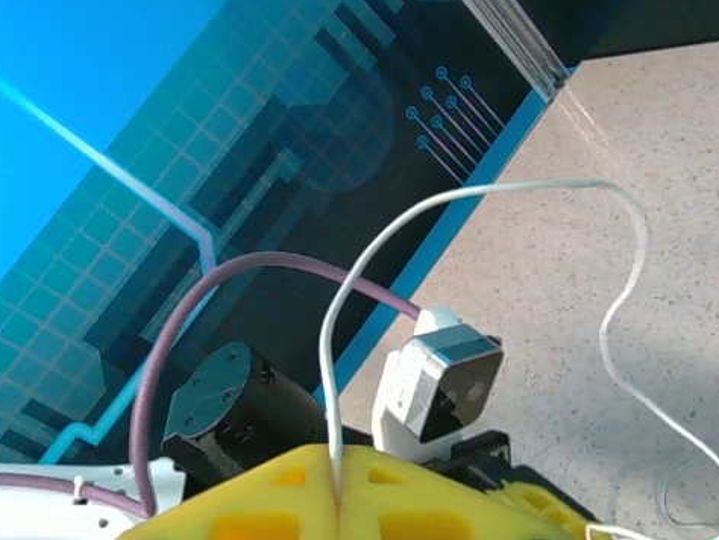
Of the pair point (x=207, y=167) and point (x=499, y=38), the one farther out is point (x=499, y=38).
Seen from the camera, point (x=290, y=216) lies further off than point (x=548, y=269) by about 0.13 m.
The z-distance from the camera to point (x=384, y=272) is 0.85 m.
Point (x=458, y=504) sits 0.07 m from the camera.
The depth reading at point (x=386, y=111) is 0.81 m.
